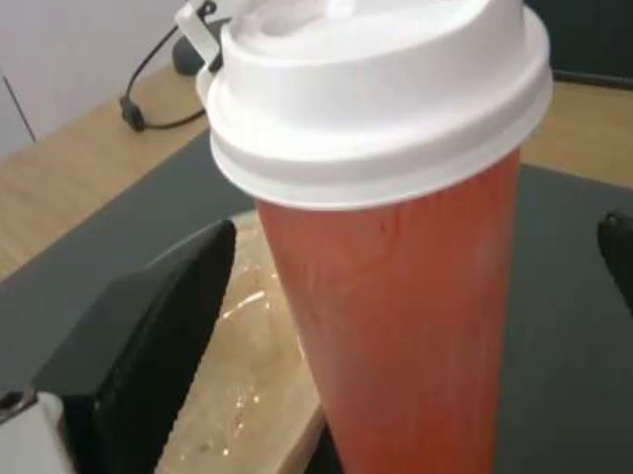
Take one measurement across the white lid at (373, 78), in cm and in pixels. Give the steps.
Real size ≈ 8.2 cm
Opposite edges: (208, 114), (547, 41)
Apparent size = √((547 - 208)² + (114 - 41)²) = 347 px
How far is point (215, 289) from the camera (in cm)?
11.0
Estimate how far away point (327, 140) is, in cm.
9.0
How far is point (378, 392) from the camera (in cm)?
12.5
